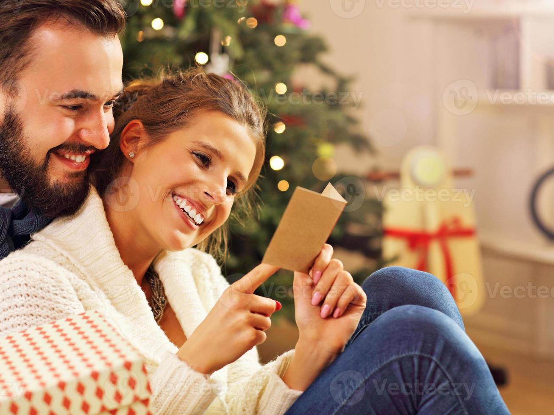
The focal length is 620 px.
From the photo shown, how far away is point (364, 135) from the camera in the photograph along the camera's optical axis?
2.51 metres

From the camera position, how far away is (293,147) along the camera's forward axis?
2136 mm

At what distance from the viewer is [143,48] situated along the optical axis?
6.13 feet

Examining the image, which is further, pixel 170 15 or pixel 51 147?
pixel 170 15

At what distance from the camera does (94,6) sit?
107 centimetres

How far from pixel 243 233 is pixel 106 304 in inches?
40.2

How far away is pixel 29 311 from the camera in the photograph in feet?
3.08

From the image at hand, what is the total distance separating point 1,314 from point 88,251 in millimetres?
199

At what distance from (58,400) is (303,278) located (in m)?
0.44

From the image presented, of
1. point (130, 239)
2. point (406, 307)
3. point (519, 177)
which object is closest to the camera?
point (406, 307)

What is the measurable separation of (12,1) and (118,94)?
0.76 ft

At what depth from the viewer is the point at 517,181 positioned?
2783mm

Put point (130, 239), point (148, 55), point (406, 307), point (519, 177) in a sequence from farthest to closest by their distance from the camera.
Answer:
point (519, 177), point (148, 55), point (130, 239), point (406, 307)

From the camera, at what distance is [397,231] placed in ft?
7.93

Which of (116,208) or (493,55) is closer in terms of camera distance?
(116,208)

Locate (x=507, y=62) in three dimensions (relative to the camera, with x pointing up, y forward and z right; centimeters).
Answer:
(64, 273, 101)

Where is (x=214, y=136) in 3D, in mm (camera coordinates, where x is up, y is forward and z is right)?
(132, 1145, -117)

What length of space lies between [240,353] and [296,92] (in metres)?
1.61

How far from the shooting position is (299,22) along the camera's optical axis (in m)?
2.27

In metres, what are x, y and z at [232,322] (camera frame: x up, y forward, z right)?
(-0.18, 0.94, -0.07)

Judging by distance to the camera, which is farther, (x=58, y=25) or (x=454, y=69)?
(x=454, y=69)

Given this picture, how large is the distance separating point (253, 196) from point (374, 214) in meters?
0.60

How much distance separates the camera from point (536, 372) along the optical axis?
2.53m
